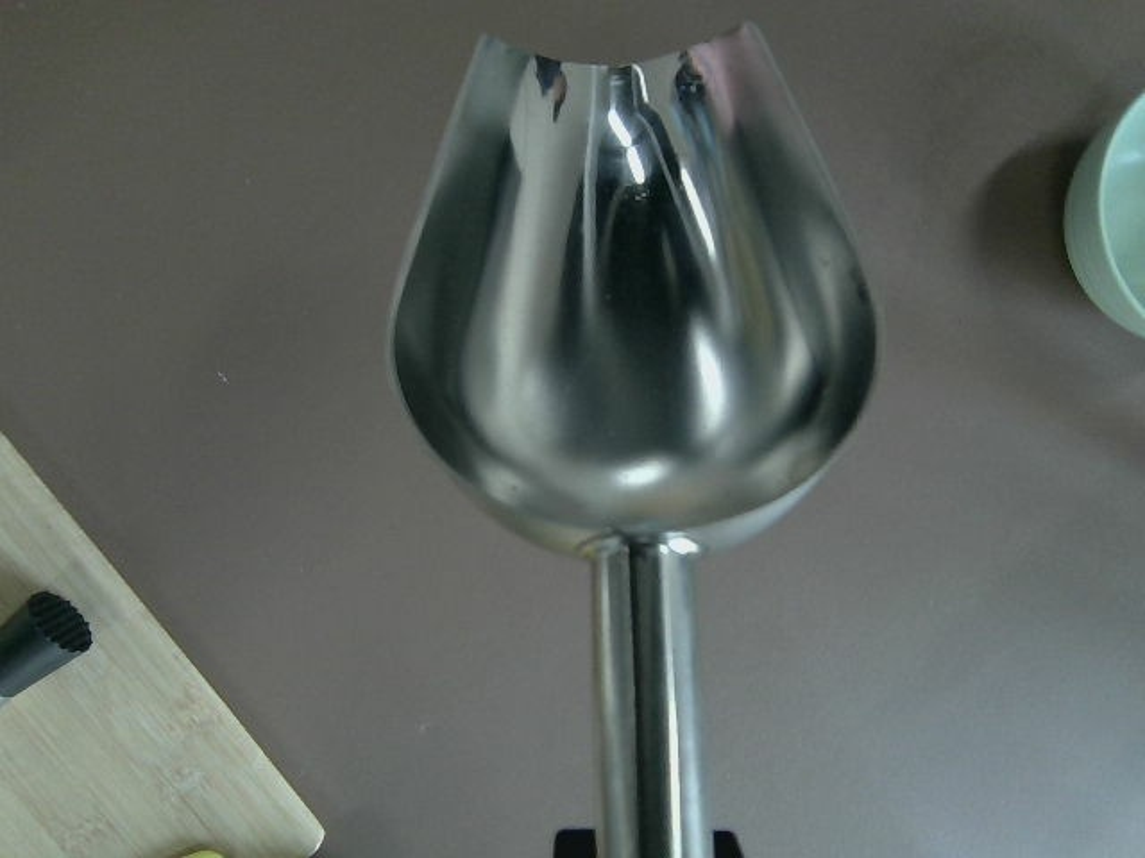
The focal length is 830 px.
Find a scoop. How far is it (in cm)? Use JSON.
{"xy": [634, 320], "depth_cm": 12.7}
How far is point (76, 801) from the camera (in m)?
0.359
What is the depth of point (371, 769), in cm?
39.3
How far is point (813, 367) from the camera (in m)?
0.128
